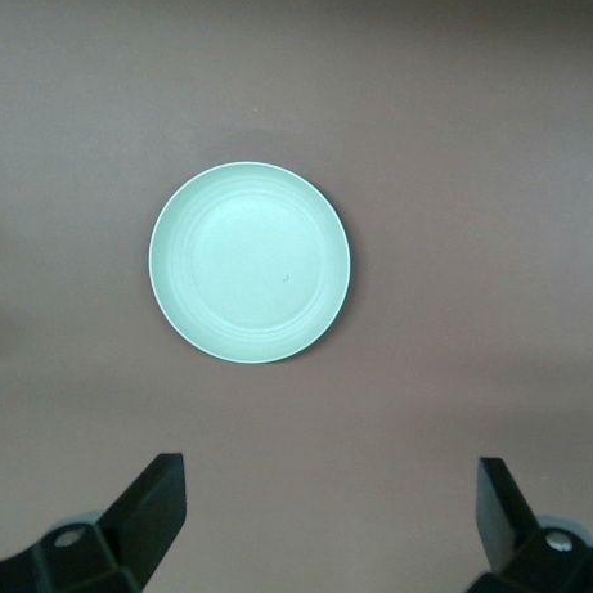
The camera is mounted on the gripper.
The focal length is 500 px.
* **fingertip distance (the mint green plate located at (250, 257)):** 44.1 cm.
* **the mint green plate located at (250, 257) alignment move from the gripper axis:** Left by 12.2 cm and up by 4.4 cm.
